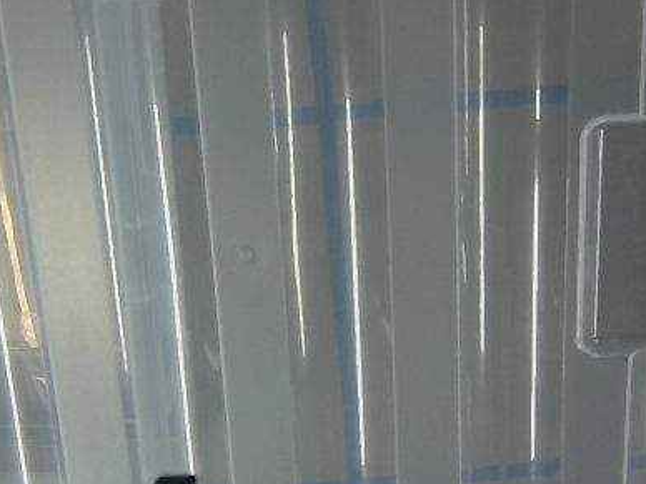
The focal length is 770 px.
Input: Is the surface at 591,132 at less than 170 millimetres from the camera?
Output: No.
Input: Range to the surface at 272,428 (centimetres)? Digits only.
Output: 48.9
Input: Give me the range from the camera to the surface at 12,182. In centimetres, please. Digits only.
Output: 44.6
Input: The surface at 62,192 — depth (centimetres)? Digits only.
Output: 44.7
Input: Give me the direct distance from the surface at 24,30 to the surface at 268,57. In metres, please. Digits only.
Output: 0.131
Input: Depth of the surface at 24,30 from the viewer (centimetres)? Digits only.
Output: 42.3
